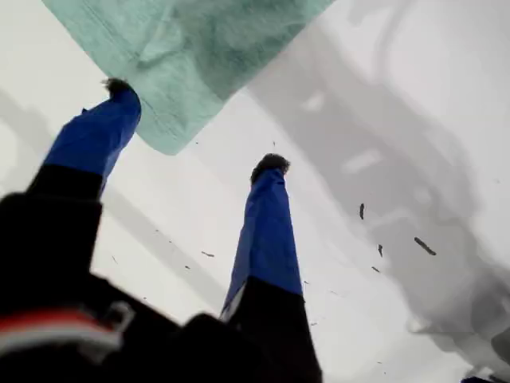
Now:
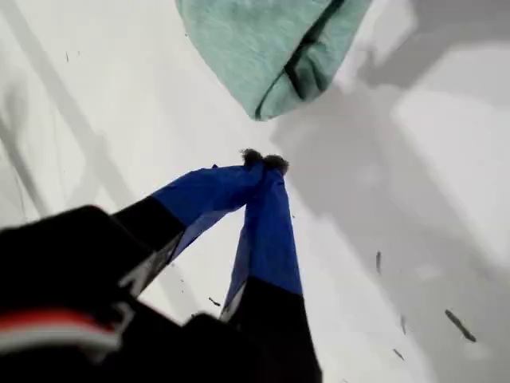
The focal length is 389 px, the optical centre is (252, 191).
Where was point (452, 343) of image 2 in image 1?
[418, 258]
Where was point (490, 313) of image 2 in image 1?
[448, 236]
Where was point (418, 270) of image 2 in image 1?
[392, 212]
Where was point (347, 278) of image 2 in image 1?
[332, 223]
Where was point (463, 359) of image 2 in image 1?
[427, 268]
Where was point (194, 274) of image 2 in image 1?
[181, 234]
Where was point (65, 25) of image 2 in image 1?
out of view
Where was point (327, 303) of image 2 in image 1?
[314, 243]
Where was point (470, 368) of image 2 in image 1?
[432, 272]
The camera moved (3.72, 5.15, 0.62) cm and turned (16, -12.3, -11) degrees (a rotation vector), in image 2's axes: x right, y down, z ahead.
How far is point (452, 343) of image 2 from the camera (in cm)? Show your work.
Match in image 1: (418, 258)
Lens distortion: small
Corrected for the turn = (418, 258) rotated by (-16, 12.3, 11) degrees = (523, 446)
Parallax in y = 446 − 343 = 103 px
Pixels from centre = 446 − 191 = 255 px
Depth = (focal length × move down − pixels from centre × move ahead) / parallax = (389 × 5.15 − 255 × 0.62) / 103 = (2003.35 − 158.1) / 103 = 1845.25 / 103 = 17.9 cm
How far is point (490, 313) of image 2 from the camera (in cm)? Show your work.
Match in image 1: (448, 236)
Lens distortion: small
Corrected for the turn = (448, 236) rotated by (-16, 12.3, 11) degrees = (567, 427)
Parallax in y = 427 − 313 = 114 px
Pixels from centre = 427 − 191 = 236 px
Depth = (focal length × move down − pixels from centre × move ahead) / parallax = (389 × 5.15 − 236 × 0.62) / 114 = (2003.35 − 146.32) / 114 = 1857.03 / 114 = 16.3 cm
